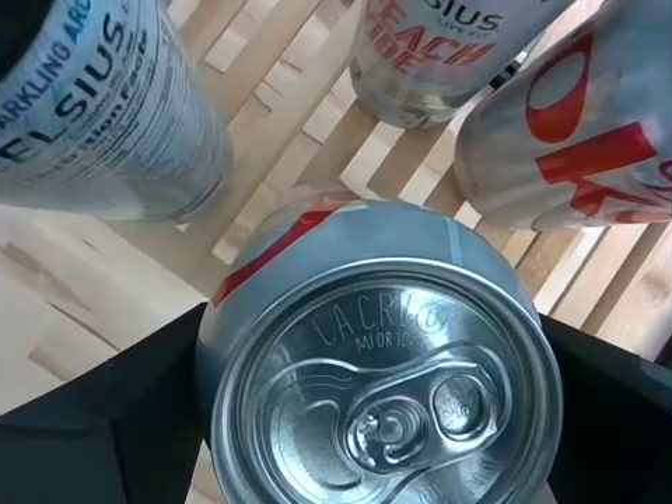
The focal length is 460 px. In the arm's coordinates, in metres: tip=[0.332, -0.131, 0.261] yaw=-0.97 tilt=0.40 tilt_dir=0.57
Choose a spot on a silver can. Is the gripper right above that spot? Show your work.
Silver can: at (377, 373)
Where the gripper would land: (370, 325)
Gap right in the image ≈ -0.002 m
Gap up in the image ≈ -0.003 m
Image right, in the arm's axes = (cos(yaw), sin(yaw)) = (cos(-0.97), sin(-0.97)) = (0.565, -0.825)
Image up, in the arm's axes = (-sin(yaw), cos(yaw)) = (0.825, 0.565)
Move = gap right × image right + gap up × image up = -0.002 × (0.565, -0.825) + (-0.003) × (0.825, 0.565) = (-0.004, 0.000) m
Goal = tip + move = (0.332, -0.131) + (-0.004, 0.000) = (0.328, -0.131) m
Length of the move = √((-0.004)² + 0.000²) = 0.004 m
Lined up (within 0.02 m)? 0.004 < 0.02, so yes
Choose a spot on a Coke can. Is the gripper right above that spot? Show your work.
Coke can: at (623, 135)
Where the gripper would land: (370, 325)
Gap right in the image ≈ 0.059 m
Gap up in the image ≈ 0.045 m
Image right, in the arm's axes = (cos(yaw), sin(yaw)) = (cos(-0.97), sin(-0.97)) = (0.565, -0.825)
Image up, in the arm's axes = (-sin(yaw), cos(yaw)) = (0.825, 0.565)
Move = gap right × image right + gap up × image up = 0.059 × (0.565, -0.825) + 0.045 × (0.825, 0.565) = (0.070, -0.023) m
Goal = tip + move = (0.332, -0.131) + (0.070, -0.023) = (0.402, -0.154) m
Length of the move = √(0.070² + (-0.023)²) = 0.074 m
Lined up (within 0.02 m)? 0.074 ≥ 0.02, so no
